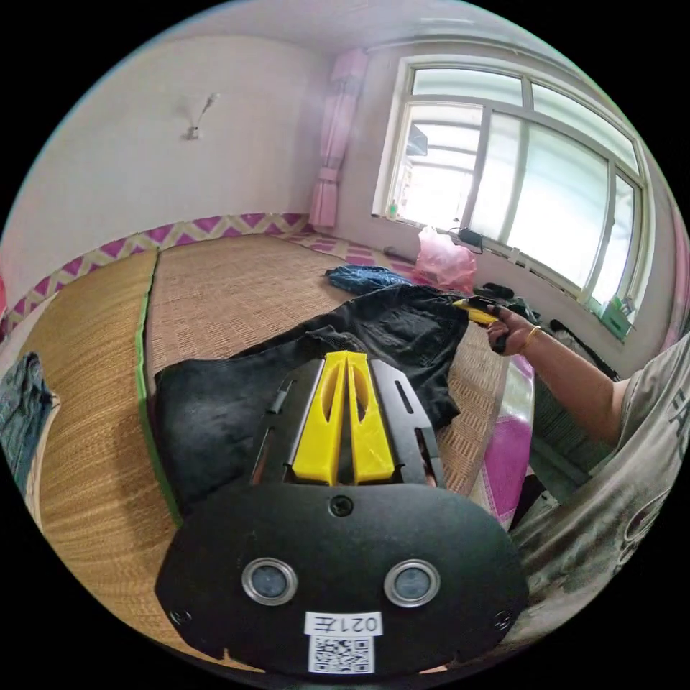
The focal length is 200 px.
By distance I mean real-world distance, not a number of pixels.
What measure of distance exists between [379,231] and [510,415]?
74.33 inches

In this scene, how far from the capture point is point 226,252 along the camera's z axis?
3.696 ft

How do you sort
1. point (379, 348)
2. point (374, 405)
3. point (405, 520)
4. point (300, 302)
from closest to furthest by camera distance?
point (405, 520) → point (374, 405) → point (379, 348) → point (300, 302)

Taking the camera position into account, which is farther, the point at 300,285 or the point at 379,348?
the point at 300,285

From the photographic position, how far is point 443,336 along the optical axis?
0.551 meters

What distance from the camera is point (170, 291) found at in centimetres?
62.4

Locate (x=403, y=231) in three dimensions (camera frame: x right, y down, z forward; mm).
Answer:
(526, -1102, 1610)

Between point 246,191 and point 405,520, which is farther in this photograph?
point 246,191

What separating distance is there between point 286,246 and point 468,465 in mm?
1637

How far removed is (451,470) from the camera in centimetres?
29.5

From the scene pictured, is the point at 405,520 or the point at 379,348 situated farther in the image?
the point at 379,348

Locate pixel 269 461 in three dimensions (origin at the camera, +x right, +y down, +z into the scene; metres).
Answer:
(-0.027, 0.039, 0.063)

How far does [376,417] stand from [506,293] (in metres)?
1.738

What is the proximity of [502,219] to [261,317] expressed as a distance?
1.881 m

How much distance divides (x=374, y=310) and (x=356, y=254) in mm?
1072

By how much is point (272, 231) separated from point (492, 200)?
2.167 m

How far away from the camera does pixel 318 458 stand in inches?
2.60

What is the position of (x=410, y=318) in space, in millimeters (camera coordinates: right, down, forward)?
(204, -109, 619)

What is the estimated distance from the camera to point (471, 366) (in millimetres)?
546

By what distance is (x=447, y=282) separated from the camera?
1167 millimetres

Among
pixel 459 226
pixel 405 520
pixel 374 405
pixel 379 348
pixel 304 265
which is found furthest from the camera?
pixel 459 226

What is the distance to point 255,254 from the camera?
3.762 feet

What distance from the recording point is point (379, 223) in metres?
1.708
